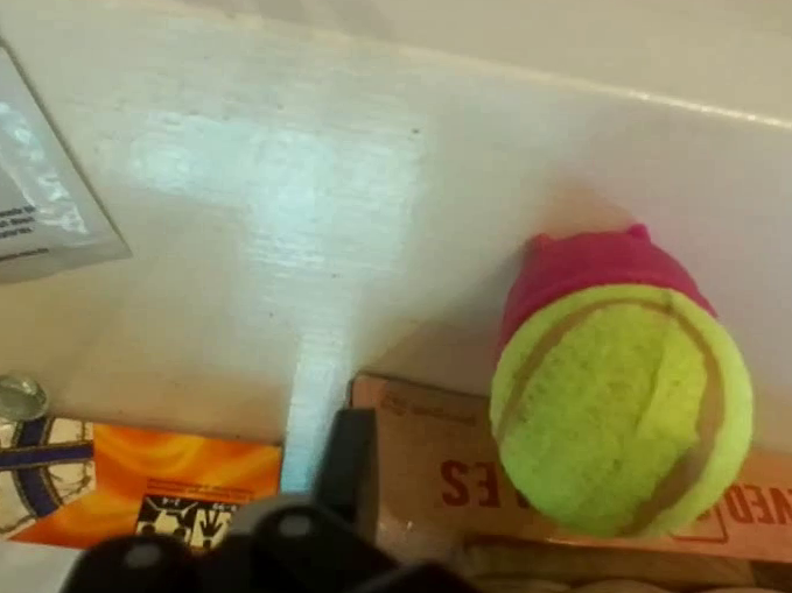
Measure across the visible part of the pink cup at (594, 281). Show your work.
Real span: about 4.5 cm
Edges: (508, 295), (683, 267)
Span in the image = sqrt((683 - 508)^2 + (295 - 267)^2) = 177 px
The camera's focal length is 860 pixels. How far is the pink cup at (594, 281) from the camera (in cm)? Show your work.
Depth = focal length * real span / span in the image = 860 * 4.5 / 177 = 21.9 cm
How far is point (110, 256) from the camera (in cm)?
23.7
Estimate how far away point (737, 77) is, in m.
0.228
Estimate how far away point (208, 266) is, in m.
0.242
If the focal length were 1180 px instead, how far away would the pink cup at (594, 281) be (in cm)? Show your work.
Depth = focal length * real span / span in the image = 1180 * 4.5 / 177 = 30.0 cm
